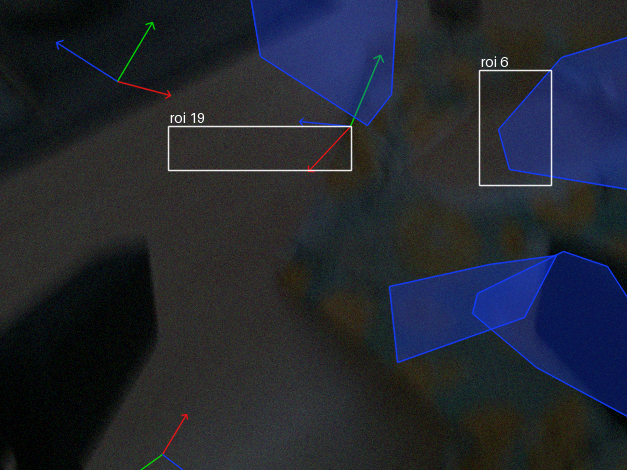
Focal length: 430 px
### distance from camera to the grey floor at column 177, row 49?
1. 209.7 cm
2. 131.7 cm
2. 131.7 cm

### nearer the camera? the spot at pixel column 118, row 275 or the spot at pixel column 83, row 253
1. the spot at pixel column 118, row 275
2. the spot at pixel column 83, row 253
1. the spot at pixel column 118, row 275

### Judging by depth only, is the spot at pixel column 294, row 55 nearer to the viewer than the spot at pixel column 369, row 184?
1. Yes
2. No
2. No

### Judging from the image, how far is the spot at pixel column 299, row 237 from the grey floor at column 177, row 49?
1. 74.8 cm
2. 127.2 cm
2. 127.2 cm

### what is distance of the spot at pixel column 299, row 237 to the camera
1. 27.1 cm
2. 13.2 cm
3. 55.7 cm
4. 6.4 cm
1. 27.1 cm

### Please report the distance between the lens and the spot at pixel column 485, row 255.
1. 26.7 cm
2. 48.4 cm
1. 26.7 cm

